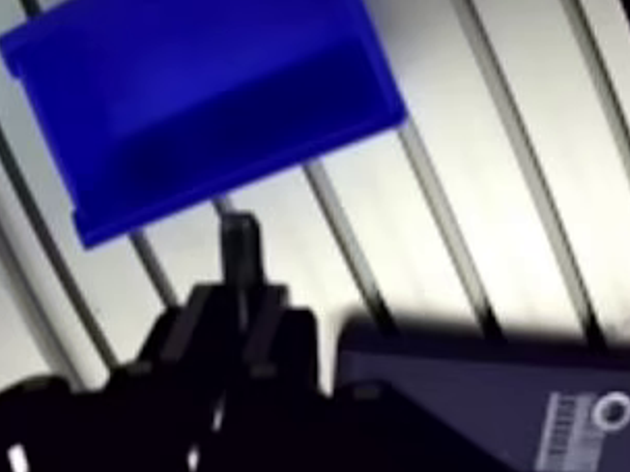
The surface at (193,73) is 0.0 cm above the tabletop.
